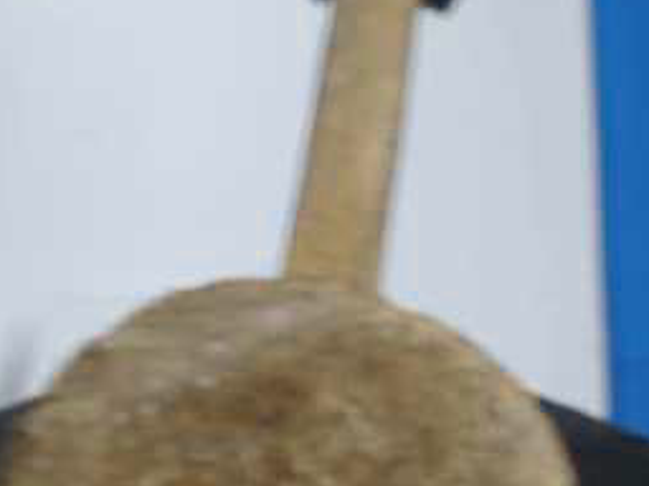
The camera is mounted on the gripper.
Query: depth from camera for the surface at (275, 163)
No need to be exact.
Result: 45 cm
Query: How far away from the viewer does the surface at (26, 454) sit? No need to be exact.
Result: 11 cm
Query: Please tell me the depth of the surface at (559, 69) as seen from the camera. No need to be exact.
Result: 47 cm
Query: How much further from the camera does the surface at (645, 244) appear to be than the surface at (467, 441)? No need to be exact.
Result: 32 cm
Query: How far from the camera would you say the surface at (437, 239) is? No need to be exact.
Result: 42 cm
